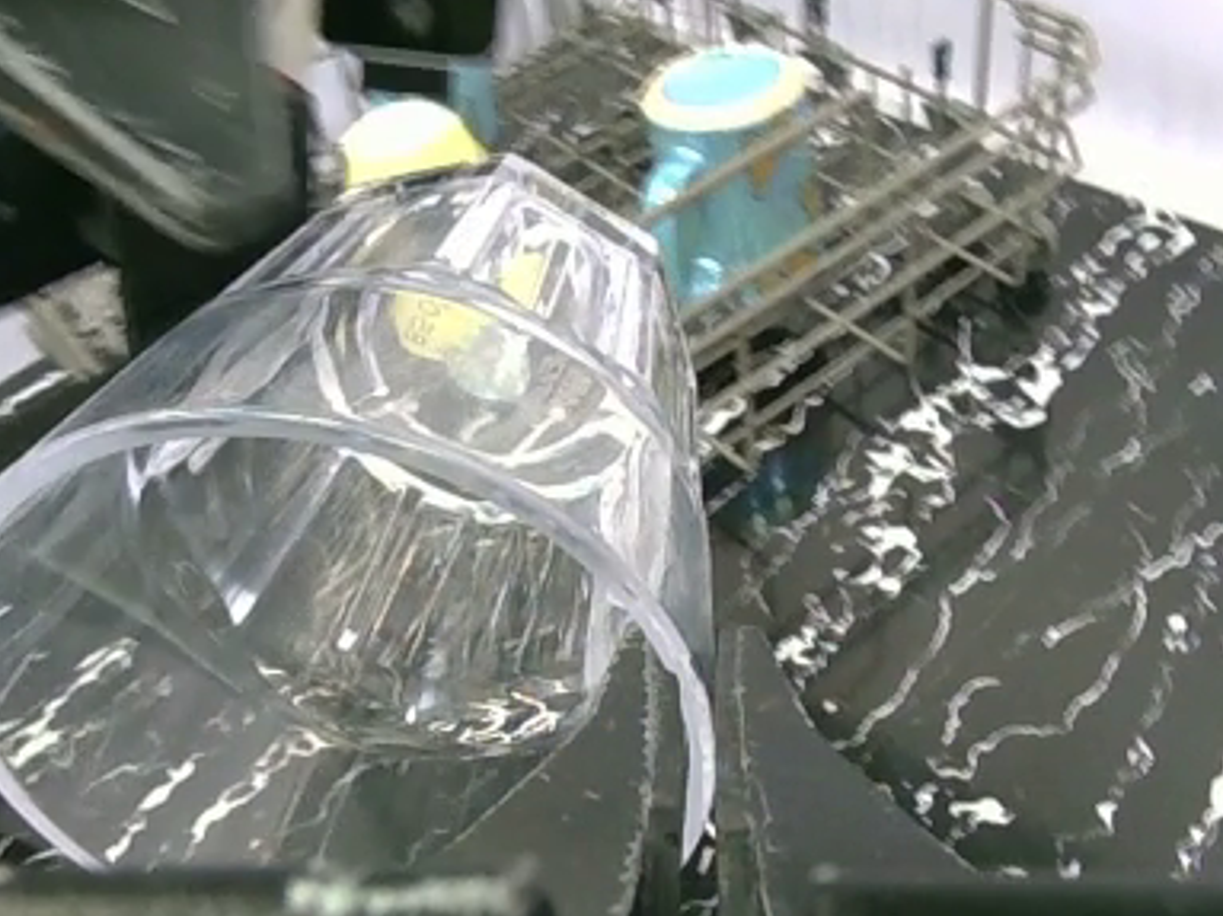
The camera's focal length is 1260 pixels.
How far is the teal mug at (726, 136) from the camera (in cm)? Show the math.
True size ≈ 11.6 cm
Edge pixels: (724, 49), (730, 276)
Size in pixels = √((730 - 724)² + (276 - 49)²) = 227 px
Distance = focal length × true size / size in pixels = 1260 × 11.6 / 227 = 64.4 cm
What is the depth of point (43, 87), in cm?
14.0
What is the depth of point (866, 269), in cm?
76.1
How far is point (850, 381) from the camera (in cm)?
69.9
